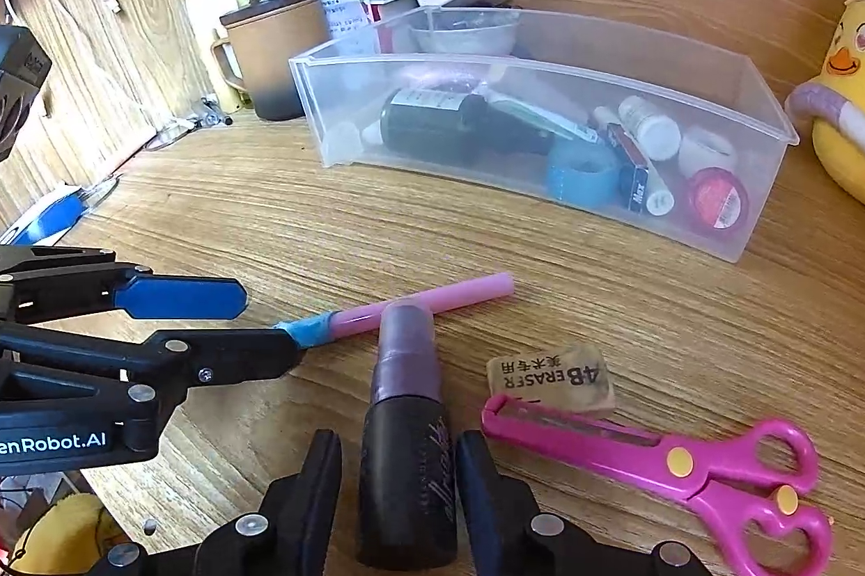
If this photo were mirrored top-to-bottom, would the tan eraser appear on the left or right of the dark purple spray bottle at 406,434?
right

From the viewpoint of someone looking back toward the camera, is the dark purple spray bottle at 406,434 right of the tan eraser?
yes

